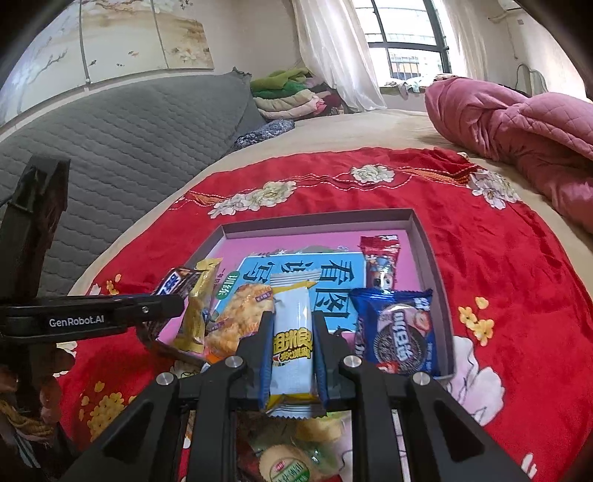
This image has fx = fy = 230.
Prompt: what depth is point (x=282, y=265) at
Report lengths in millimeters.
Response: about 291 millimeters

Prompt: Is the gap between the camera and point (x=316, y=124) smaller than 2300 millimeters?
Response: yes

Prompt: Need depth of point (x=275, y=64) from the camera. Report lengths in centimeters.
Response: about 175.0 centimeters

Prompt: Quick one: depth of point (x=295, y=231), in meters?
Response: about 0.340 meters

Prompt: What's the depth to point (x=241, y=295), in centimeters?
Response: about 21.8 centimeters

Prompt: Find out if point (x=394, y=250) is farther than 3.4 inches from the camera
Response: yes

